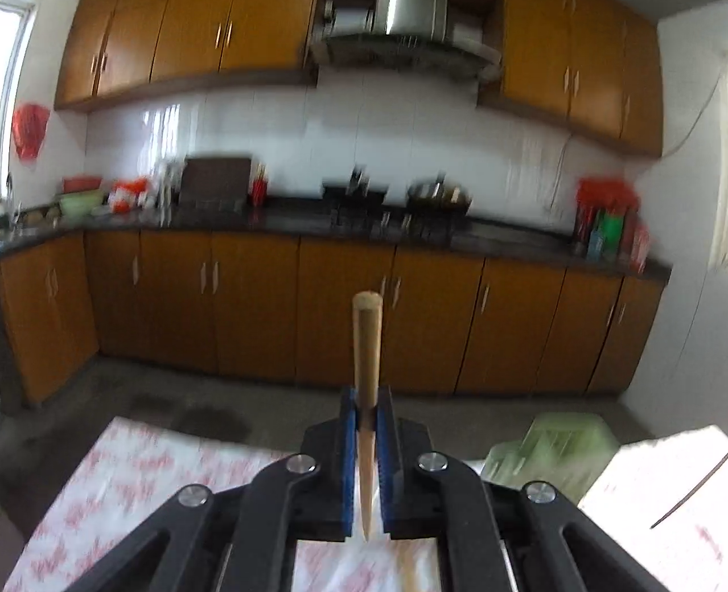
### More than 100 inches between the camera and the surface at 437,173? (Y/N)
N

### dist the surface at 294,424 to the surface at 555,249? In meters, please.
1.536 meters

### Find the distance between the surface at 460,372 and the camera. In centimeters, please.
156.1 centimeters

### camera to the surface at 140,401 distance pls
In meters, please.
1.300 meters

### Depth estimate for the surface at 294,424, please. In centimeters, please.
135.0 centimeters

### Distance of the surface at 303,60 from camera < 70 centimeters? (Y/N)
N

